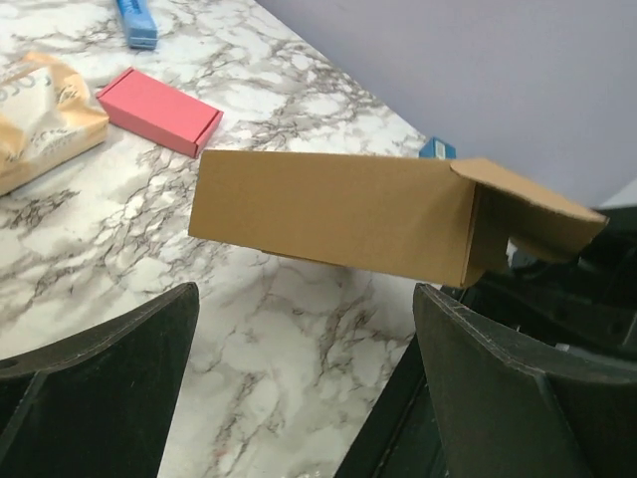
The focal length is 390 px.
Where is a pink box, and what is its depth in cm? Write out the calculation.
Location: (140, 104)
Opposite edges: (105, 87), (209, 137)
Apparent span = √((209 − 105)² + (137 − 87)²) = 115 px
Actual span ≈ 13.4 cm
Depth = focal length × actual span / apparent span = 390 × 13.4 / 115 = 45.4 cm
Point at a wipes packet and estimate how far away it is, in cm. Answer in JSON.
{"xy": [52, 117], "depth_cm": 37.3}
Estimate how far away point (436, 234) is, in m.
0.193
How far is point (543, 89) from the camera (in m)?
0.643
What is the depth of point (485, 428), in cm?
8.5
